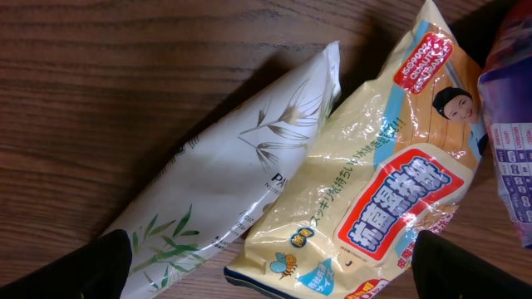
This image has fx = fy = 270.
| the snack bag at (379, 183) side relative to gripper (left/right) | right |
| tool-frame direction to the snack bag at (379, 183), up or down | down |
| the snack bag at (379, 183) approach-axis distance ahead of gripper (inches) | 3.0 |
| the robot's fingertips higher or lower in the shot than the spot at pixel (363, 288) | higher |
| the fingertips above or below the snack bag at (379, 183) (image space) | below |
